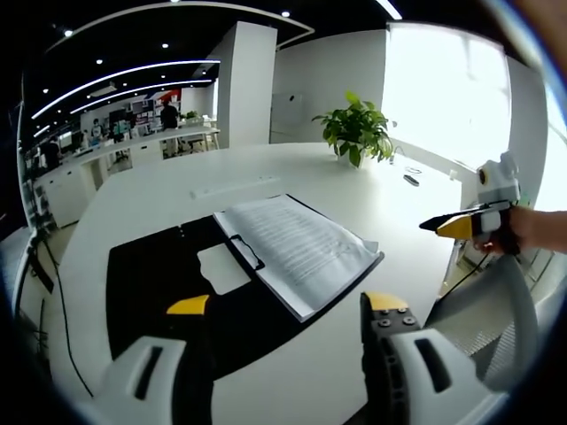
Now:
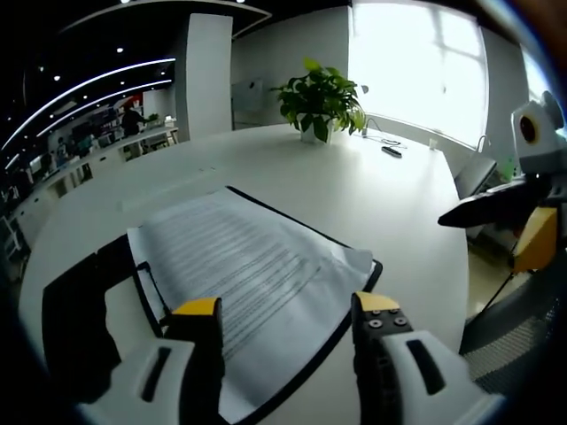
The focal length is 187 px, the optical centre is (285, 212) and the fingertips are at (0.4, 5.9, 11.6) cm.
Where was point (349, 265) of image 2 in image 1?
[365, 248]
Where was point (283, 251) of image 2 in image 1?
[330, 237]
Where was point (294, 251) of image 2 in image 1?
[336, 238]
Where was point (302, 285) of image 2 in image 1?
[339, 253]
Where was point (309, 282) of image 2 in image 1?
[343, 253]
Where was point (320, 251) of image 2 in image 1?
[349, 240]
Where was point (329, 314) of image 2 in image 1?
[353, 268]
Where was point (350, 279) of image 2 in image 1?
[365, 255]
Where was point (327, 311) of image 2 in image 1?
[352, 266]
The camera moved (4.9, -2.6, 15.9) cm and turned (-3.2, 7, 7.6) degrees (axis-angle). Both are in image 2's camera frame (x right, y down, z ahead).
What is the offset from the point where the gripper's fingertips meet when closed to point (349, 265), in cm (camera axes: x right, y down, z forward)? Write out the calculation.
Match in image 1: (365, 248)
Lens distortion: small
With the camera's turn undone = (365, 248) rotated by (3.2, -7, -7.6) degrees = (342, 227)
Parallax in y = 227 − 265 = -38 px
Pixels from centre = 227 − 212 = 15 px
Depth = (focal length × move down − pixels from centre × move ahead) ÷ parallax = (187 × (-2.6) − 15 × 15.9) ÷ (-38) = (-486.2 − 238.5) ÷ (-38) = -724.7 ÷ (-38) = 19.1 cm
Right of the camera ≈ 7.0 cm
Down from the camera ≈ 5.8 cm
From the fingertips = (right, down, depth) − fingertips = (7.0, 5.8, 19.1) − (0.4, 5.9, 11.6) = (6.6, -0.1, 7.5) cm
Would the fingertips close on that exact spot? no
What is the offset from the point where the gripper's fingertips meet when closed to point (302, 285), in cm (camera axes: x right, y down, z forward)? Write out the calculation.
Match in image 1: (339, 253)
Lens distortion: small
With the camera's turn undone = (339, 253) rotated by (3.2, -7, -7.6) degrees = (319, 235)
Parallax in y = 235 − 285 = -50 px
Pixels from centre = 235 − 212 = 23 px
Depth = (focal length × move down − pixels from centre × move ahead) ÷ parallax = (187 × (-2.6) − 23 × 15.9) ÷ (-50) = (-486.2 − 365.7) ÷ (-50) = -851.9 ÷ (-50) = 17.0 cm
Right of the camera ≈ 1.6 cm
Down from the camera ≈ 7.1 cm
From the fingertips = (right, down, depth) − fingertips = (1.6, 7.1, 17.0) − (0.4, 5.9, 11.6) = (1.2, 1.2, 5.4) cm
Would the fingertips close on that exact spot? no
